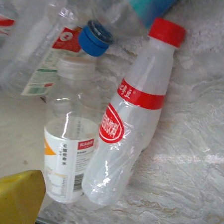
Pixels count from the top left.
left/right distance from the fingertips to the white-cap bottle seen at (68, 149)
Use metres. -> left by 0.077 m
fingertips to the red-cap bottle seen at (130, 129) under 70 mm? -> no
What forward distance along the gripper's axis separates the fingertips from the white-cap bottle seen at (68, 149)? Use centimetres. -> ~10.8 cm
